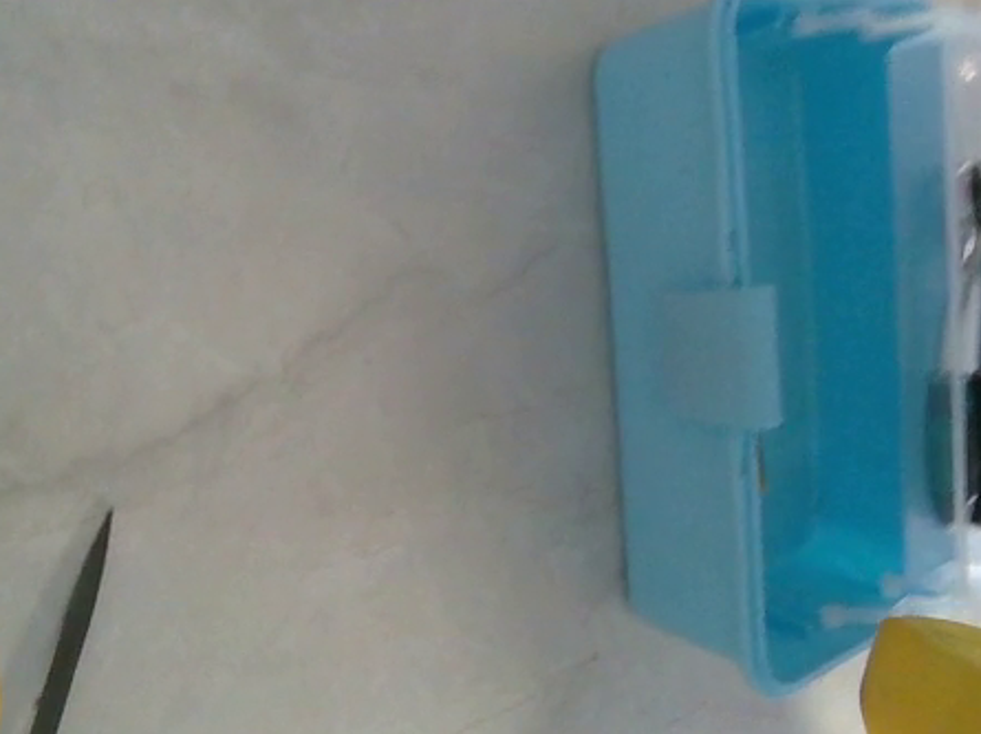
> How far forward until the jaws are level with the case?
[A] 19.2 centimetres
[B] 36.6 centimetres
[A] 19.2 centimetres
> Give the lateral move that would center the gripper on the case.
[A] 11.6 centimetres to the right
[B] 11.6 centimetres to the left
[A] 11.6 centimetres to the right
